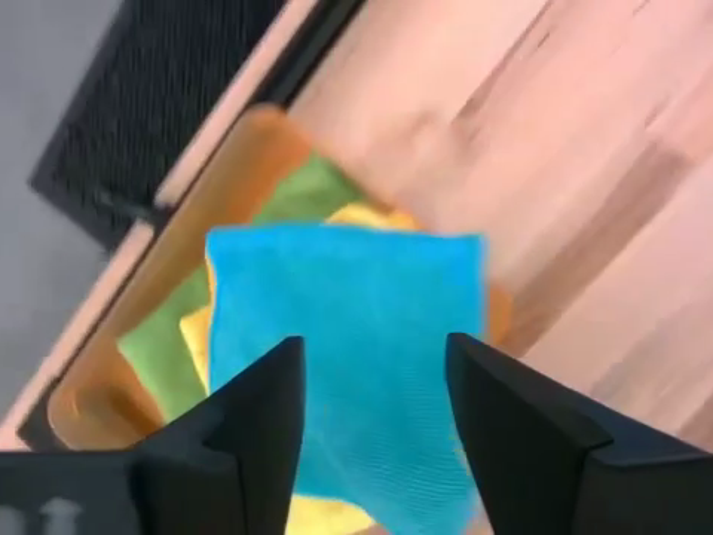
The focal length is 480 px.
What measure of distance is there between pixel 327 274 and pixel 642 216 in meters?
0.194

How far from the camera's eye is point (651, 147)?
29.2 cm

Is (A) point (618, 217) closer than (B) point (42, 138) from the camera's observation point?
Yes

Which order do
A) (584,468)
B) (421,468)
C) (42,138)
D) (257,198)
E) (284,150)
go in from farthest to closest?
(42,138) > (257,198) > (284,150) > (421,468) > (584,468)

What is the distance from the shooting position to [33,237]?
4.468ft

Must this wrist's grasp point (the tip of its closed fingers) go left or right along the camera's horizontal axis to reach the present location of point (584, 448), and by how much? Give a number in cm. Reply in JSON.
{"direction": "right", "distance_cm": 2.4}

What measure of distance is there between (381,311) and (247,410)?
0.565 feet

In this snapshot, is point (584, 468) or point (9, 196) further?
point (9, 196)

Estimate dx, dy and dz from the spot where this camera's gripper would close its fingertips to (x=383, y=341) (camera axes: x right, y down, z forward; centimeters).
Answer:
(0.9, 1.5, 12.4)

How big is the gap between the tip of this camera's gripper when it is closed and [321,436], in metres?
0.135

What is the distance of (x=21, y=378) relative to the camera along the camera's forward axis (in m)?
1.395

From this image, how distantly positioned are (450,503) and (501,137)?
0.213 metres

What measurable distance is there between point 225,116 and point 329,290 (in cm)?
16.0

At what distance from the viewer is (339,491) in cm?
23.0

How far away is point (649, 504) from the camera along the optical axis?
0.159 feet

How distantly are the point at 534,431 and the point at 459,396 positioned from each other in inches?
1.06

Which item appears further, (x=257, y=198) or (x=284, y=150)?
(x=257, y=198)

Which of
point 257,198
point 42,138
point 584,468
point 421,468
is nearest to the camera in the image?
point 584,468

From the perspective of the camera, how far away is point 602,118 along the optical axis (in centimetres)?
29.6

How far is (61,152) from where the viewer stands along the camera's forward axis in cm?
66.8

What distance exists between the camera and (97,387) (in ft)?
1.092

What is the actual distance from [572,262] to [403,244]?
0.128m

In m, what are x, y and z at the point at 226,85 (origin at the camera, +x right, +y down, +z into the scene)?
(-0.168, -0.234, 0.610)

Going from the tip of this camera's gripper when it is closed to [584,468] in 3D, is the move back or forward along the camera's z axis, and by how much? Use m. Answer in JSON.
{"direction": "back", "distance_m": 0.051}

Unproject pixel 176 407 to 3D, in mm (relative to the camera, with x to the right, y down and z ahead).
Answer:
(-121, 94, 314)

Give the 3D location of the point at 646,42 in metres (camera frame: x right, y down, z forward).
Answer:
(0.169, -0.131, 0.290)

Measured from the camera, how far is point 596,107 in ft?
0.973
